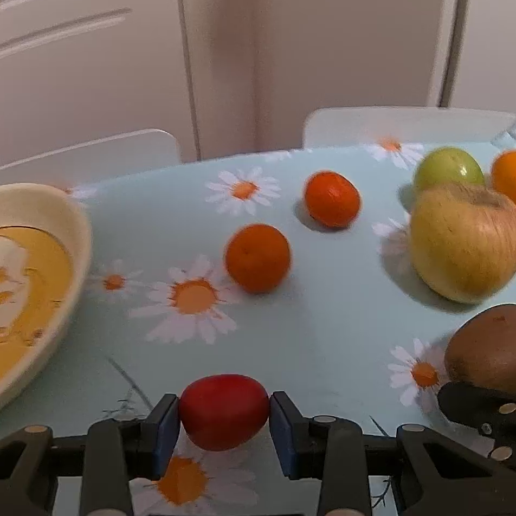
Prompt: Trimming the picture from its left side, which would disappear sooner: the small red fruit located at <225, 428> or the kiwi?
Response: The small red fruit.

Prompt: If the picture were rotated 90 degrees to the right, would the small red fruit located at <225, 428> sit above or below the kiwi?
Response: Above.

